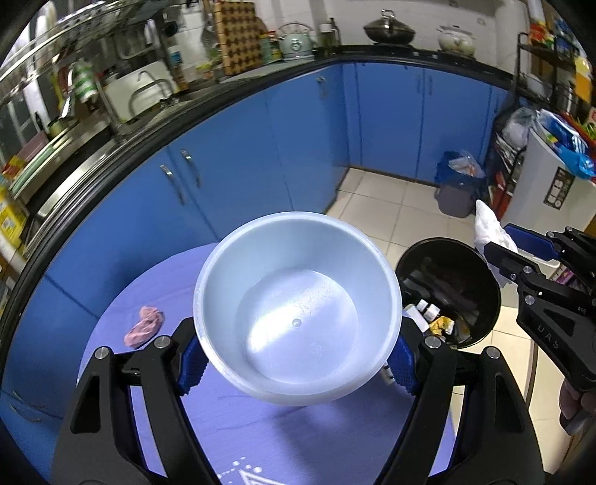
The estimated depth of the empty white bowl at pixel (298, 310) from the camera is 11.5 cm.
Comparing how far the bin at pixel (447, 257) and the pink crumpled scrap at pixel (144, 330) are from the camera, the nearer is the pink crumpled scrap.
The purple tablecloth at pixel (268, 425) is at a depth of 18.4 cm.
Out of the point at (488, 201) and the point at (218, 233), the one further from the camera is the point at (488, 201).
